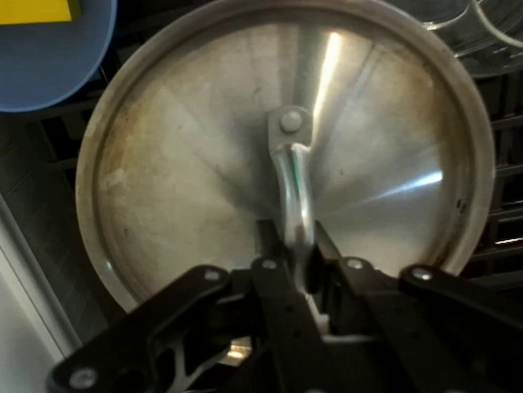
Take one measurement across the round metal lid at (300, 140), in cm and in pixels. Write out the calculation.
Physical size ≈ 17.5 cm
Opposite edges: (78, 165), (488, 120)
Size in pixels = √((488 - 78)² + (165 - 120)²) = 412 px
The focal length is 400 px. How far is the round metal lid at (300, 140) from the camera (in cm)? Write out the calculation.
Distance from the camera = focal length × physical size / size in pixels = 400 × 17.5 / 412 = 17.0 cm
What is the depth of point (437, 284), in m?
0.12
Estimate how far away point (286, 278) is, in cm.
12.0
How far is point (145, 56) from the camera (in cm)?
16.4
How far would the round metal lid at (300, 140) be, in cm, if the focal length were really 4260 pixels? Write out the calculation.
Distance from the camera = focal length × physical size / size in pixels = 4260 × 17.5 / 412 = 180.9 cm
